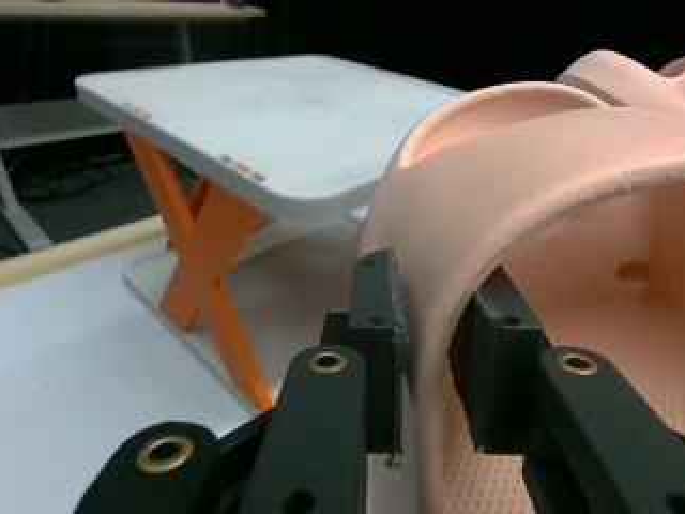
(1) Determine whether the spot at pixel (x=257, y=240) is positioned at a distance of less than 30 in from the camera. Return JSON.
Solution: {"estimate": true}
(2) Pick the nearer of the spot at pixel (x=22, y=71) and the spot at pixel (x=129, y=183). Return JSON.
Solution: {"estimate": "spot at pixel (x=22, y=71)"}
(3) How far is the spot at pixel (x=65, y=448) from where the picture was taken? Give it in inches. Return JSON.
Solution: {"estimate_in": 11.5}
